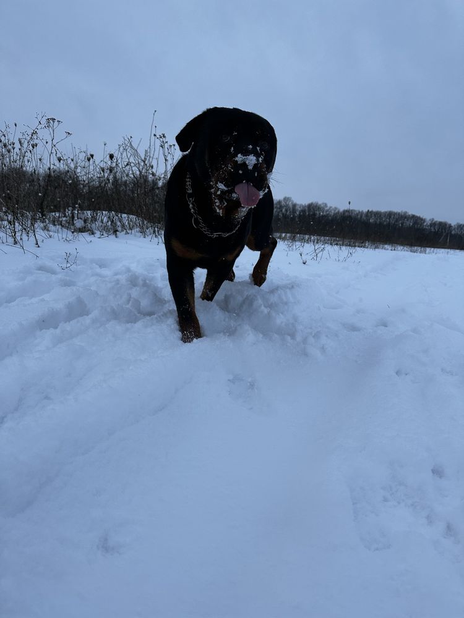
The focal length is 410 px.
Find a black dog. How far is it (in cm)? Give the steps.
Location: (218, 204)
Opposite edges: (190, 339), (239, 109)
Apparent size = √((239 - 190)² + (339 - 109)²) = 235 px
Actual size ≈ 72.0 cm
Depth = focal length × actual size / apparent size = 410 × 72.0 / 235 = 125.6 cm
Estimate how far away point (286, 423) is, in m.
0.96
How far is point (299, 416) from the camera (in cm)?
98.7
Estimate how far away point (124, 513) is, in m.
0.73
